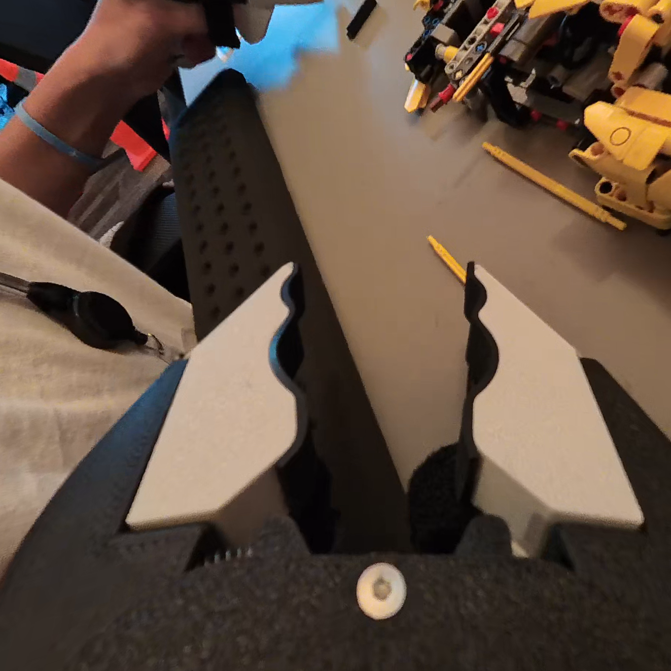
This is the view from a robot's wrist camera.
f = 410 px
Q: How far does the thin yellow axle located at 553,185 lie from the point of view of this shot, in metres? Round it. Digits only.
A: 0.17
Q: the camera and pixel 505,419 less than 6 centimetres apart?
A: no
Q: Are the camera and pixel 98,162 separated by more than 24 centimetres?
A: yes
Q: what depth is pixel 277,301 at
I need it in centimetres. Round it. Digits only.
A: 11
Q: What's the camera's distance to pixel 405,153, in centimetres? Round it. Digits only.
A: 24
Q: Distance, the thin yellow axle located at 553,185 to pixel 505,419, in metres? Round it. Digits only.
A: 0.15
